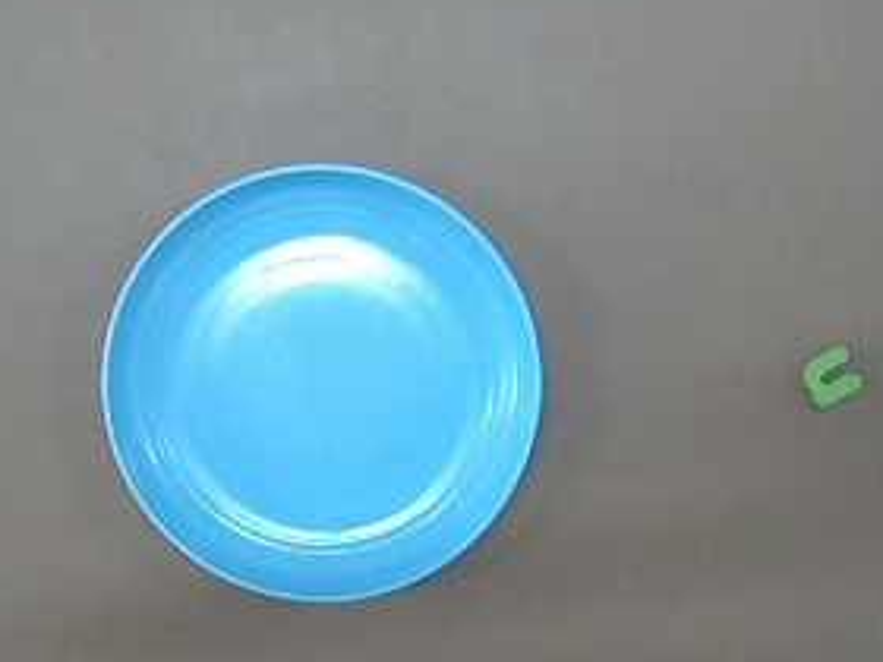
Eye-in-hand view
Input: what is distance of the blue plate seen at (323, 373) to the camera
Output: Depth: 56.7 cm.
Input: will need to grip the blue plate seen at (323, 373), how wide is it
Output: 19.6 cm or so.
